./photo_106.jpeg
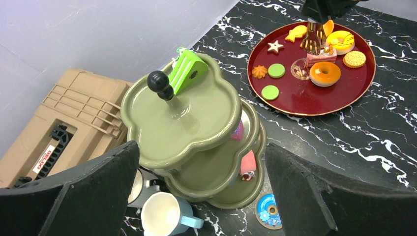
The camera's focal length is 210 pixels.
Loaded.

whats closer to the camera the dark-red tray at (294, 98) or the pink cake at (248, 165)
The pink cake
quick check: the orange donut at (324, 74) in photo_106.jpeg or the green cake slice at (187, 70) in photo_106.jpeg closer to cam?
The green cake slice
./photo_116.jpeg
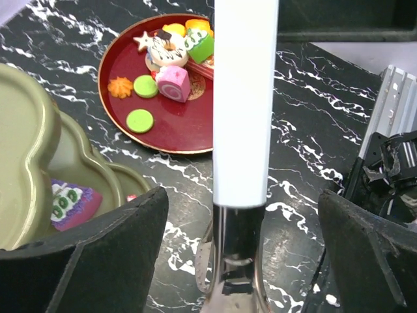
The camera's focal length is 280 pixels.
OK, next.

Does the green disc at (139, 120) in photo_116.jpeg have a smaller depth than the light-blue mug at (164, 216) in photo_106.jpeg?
No
